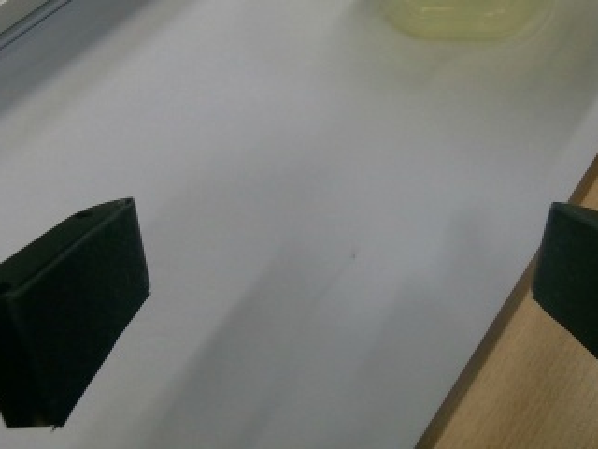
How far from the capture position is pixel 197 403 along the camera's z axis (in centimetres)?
11.6

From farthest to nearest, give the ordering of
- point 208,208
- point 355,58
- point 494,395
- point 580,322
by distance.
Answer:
point 355,58 → point 208,208 → point 494,395 → point 580,322

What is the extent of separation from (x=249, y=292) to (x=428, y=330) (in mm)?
55

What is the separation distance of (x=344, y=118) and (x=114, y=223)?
0.100 m

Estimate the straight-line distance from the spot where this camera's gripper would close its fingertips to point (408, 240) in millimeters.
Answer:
29

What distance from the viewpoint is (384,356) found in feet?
0.375

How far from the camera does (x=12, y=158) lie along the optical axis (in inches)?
6.69

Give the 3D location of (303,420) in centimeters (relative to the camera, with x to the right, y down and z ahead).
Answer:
(0.1, 5.3, 11.0)

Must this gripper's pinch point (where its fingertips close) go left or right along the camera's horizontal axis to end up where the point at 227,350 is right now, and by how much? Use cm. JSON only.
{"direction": "left", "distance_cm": 3.5}

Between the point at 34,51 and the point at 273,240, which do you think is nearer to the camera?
the point at 273,240

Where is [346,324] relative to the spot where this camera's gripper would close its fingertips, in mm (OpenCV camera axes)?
(1, 28, 9)

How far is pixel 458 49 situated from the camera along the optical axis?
165 millimetres

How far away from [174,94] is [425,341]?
139 millimetres

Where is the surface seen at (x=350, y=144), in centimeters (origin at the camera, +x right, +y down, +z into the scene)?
(1.9, -2.9, 15.0)

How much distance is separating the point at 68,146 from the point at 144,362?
9.9cm

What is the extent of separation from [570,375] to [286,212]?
10.0cm

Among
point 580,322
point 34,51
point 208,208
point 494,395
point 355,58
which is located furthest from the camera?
point 34,51

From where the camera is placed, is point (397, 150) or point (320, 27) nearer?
point (397, 150)

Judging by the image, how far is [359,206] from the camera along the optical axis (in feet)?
0.451

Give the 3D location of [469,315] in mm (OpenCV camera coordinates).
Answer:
(50, 26, 116)

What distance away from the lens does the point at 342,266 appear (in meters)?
0.128

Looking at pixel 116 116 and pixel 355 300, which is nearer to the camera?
pixel 355 300

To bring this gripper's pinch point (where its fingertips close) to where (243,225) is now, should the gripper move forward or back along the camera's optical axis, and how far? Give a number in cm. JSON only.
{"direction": "forward", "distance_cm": 2.9}

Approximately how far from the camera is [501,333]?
124mm

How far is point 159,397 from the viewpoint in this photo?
0.118 meters

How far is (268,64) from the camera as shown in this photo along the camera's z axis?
175 millimetres

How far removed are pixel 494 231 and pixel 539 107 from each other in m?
0.056
